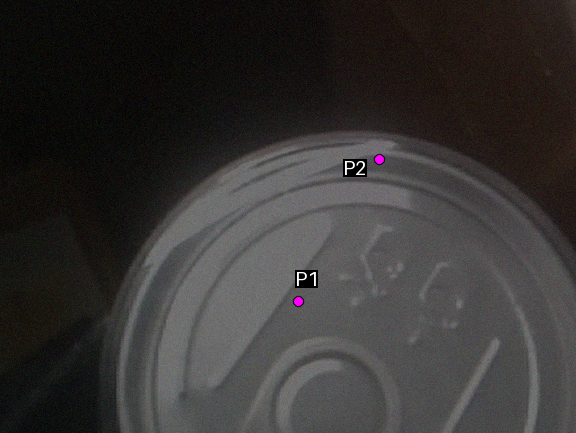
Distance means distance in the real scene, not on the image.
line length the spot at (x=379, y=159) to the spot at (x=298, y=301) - 2.0 centimetres
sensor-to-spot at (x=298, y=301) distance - 9.1 centimetres
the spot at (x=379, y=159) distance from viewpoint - 9.5 centimetres
